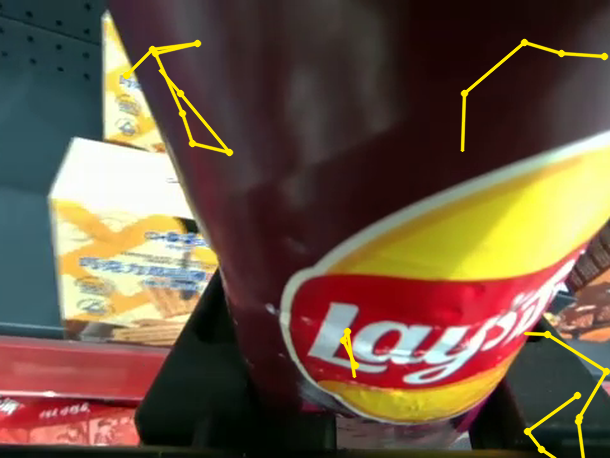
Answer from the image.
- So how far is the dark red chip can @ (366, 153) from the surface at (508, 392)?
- 59 millimetres.
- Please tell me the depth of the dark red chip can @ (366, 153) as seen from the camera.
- 39 millimetres.
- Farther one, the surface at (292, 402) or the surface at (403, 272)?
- The surface at (292, 402).
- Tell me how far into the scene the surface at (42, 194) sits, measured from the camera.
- 345 millimetres.
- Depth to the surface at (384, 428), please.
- 73 millimetres.
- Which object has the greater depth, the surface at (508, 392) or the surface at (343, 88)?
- The surface at (508, 392).
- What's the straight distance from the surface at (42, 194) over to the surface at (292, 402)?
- 348 millimetres.
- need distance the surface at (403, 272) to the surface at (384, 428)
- 39 millimetres.
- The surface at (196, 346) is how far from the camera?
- 84 millimetres.
